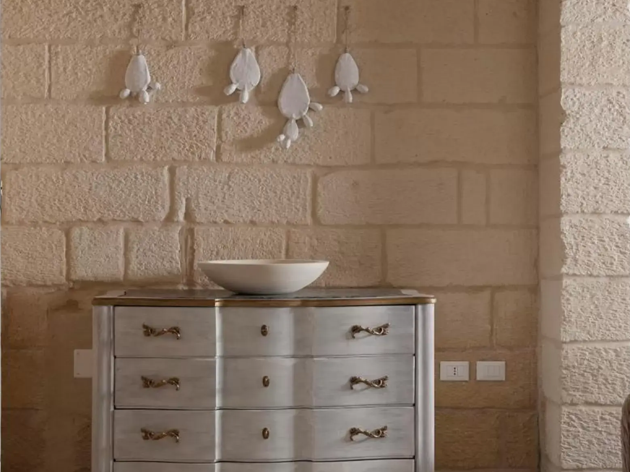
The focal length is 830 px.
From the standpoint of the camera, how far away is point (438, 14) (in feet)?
10.7

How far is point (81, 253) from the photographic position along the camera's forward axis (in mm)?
3173

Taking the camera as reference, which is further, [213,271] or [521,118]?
[521,118]

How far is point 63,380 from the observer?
3.19 metres

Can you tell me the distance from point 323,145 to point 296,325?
84 cm

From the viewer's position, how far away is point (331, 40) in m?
3.25

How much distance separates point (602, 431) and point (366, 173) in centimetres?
130

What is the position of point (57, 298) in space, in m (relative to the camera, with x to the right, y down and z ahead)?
(-1.00, 0.24, 3.18)

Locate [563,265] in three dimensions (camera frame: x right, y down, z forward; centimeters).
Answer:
(91, 11, 306)

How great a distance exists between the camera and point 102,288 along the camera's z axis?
318cm

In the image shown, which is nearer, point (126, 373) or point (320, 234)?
point (126, 373)

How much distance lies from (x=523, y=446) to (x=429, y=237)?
2.97 ft

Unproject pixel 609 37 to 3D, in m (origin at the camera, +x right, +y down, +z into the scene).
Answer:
(1.09, -0.73, 3.07)

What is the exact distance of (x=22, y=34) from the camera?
315cm

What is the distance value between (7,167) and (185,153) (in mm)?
683

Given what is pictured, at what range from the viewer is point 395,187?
327 centimetres

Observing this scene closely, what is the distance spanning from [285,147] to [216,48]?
1.55 feet

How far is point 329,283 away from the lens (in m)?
3.26

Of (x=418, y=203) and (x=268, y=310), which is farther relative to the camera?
(x=418, y=203)

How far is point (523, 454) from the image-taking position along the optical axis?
3296 mm

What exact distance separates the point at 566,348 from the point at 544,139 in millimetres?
809
